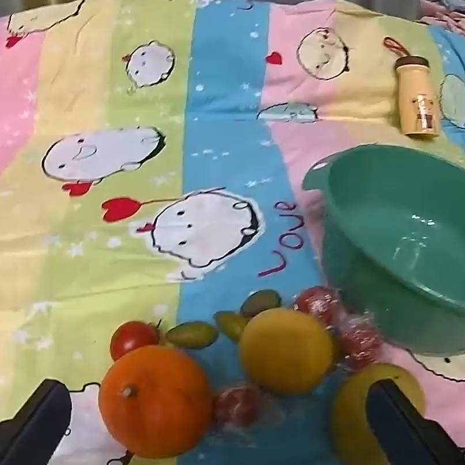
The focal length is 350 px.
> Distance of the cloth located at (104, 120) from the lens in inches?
roughly 19.5 inches
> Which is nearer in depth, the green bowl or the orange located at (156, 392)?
the orange
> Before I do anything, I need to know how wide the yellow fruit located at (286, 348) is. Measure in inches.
roughly 2.2 inches
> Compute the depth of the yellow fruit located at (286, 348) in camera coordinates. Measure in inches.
roughly 7.8 inches
